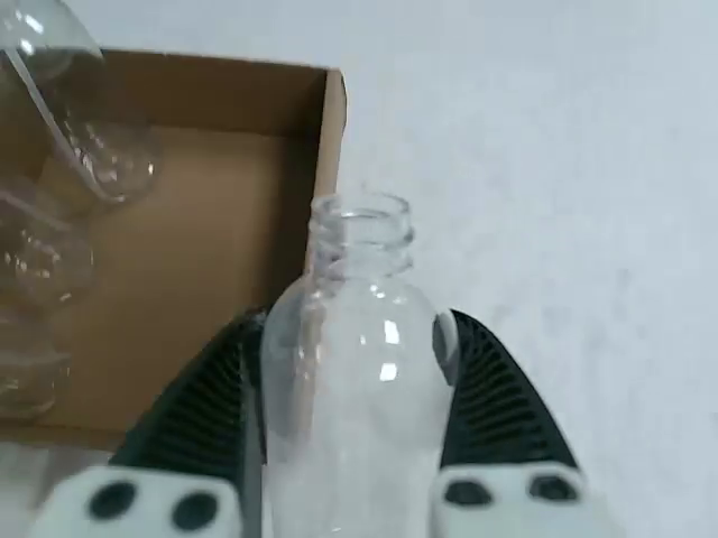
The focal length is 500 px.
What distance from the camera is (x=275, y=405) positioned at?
0.364ft

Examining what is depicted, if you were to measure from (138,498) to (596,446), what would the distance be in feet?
0.66

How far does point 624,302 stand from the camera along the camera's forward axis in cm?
24.4

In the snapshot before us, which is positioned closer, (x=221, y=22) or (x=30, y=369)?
(x=30, y=369)

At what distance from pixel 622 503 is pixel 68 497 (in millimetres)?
214

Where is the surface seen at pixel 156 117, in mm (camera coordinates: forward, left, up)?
(275, 115, 82)

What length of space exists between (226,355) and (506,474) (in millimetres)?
63

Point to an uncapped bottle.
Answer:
(353,370)

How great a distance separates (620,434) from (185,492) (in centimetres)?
20.5

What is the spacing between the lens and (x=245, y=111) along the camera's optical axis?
0.26 m

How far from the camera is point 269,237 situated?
26.1 centimetres

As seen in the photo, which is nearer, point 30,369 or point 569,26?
point 30,369

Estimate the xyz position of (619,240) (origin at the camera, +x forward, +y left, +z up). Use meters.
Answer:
(0.256, -0.127, 0.015)

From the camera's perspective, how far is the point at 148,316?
244 millimetres

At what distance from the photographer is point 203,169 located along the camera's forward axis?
0.28 m

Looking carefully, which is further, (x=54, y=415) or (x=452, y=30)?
(x=452, y=30)

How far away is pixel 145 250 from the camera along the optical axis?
257 mm

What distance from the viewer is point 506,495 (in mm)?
76
